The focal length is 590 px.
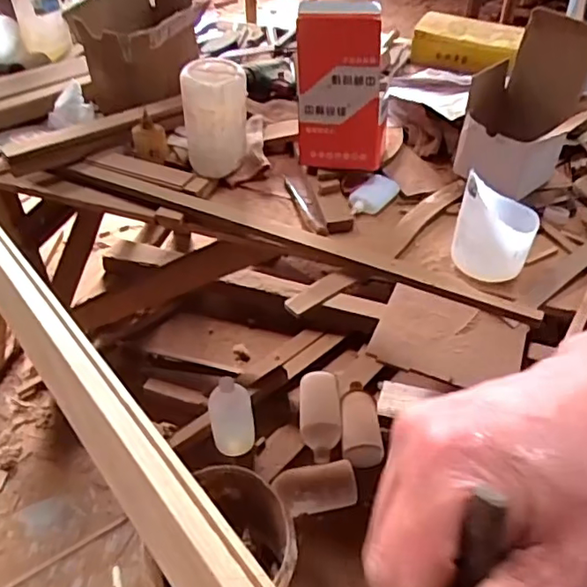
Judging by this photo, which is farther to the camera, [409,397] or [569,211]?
[409,397]

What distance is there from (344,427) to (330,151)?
645 millimetres

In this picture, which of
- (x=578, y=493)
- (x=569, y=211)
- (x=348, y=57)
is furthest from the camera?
(x=569, y=211)

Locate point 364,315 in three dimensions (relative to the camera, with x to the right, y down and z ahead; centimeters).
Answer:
(16.9, 5.2, 141.0)

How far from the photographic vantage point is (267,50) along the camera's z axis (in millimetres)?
1190

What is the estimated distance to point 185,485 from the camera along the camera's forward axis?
0.36 m

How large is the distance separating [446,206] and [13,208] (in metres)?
0.77

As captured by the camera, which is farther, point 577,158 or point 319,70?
point 577,158

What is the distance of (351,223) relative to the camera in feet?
2.71

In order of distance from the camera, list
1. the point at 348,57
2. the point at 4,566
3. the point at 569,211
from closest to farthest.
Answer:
the point at 348,57 → the point at 569,211 → the point at 4,566

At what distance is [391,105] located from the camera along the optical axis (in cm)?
100.9

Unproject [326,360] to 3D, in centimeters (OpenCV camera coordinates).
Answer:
(8.6, 17.3, 153.8)

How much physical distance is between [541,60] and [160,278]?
694 millimetres

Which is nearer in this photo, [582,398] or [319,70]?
[582,398]

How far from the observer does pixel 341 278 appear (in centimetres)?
75.2

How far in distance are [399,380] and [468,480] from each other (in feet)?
4.31

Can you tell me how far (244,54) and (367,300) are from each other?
61.9 centimetres

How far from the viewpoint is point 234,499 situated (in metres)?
1.09

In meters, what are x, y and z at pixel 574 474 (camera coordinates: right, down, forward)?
(0.082, 0.053, 0.172)

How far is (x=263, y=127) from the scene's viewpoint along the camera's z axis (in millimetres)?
957

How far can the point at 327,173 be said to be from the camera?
88.6 cm

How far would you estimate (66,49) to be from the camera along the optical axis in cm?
115.1

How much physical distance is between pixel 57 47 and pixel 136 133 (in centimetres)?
41.7
